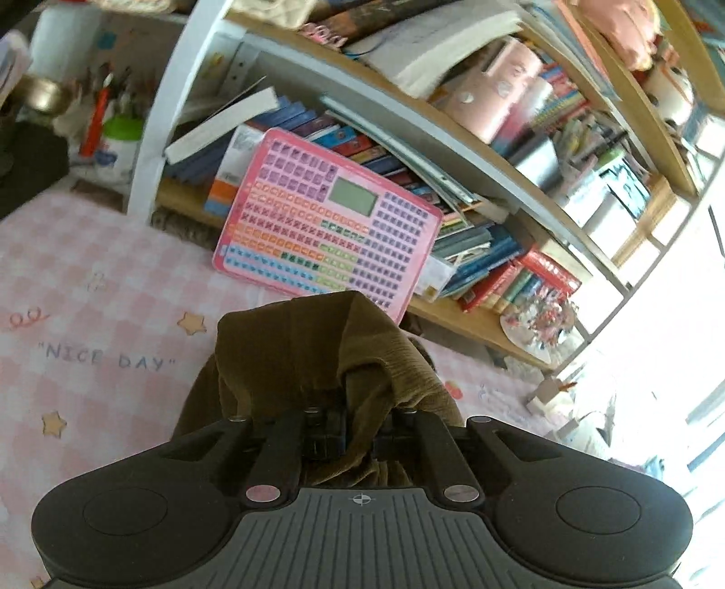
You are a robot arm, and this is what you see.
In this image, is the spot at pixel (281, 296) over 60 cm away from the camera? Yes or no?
no

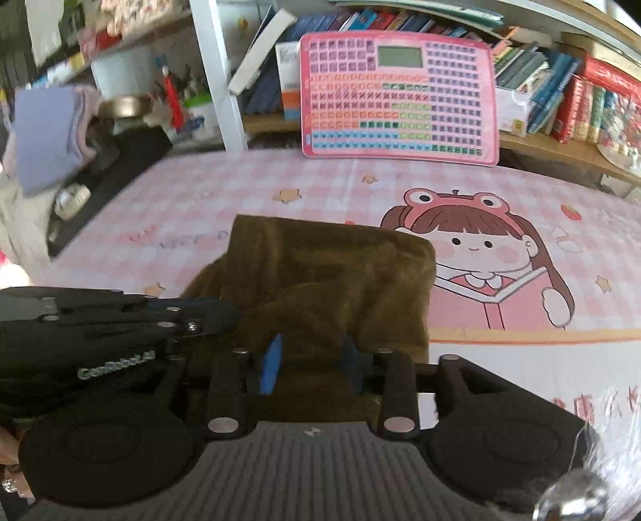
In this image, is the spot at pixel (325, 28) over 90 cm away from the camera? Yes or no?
no

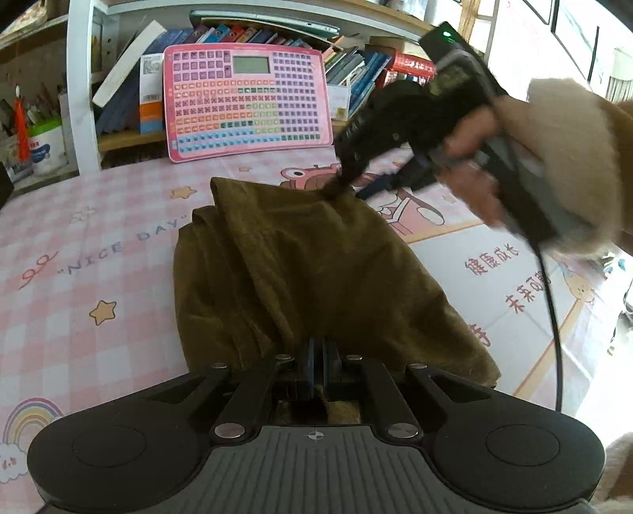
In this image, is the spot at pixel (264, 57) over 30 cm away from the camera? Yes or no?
yes

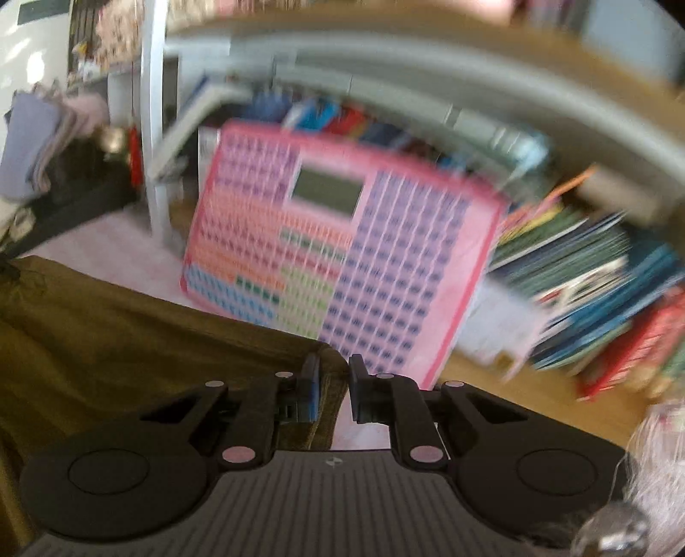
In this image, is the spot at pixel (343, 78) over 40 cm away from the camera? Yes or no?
no

